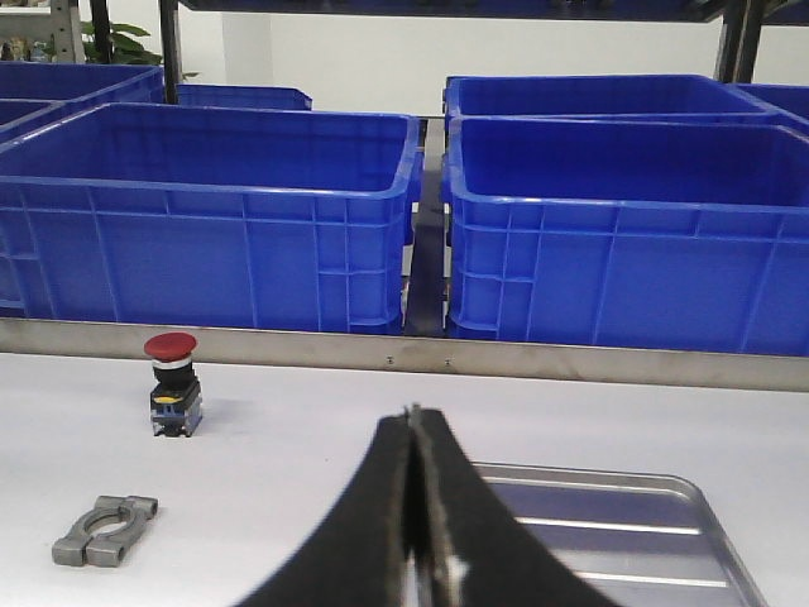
The tray at x=641, y=536 sits 344 millimetres from the gripper's fingertips.
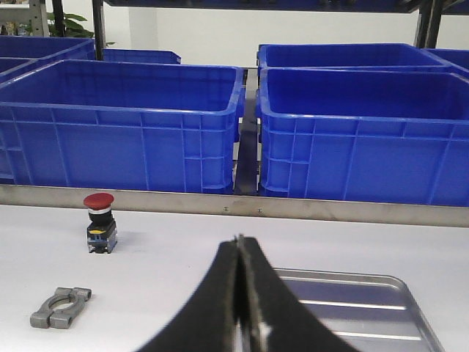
The tray at x=371, y=311 sits 345 millimetres from the gripper's fingertips.
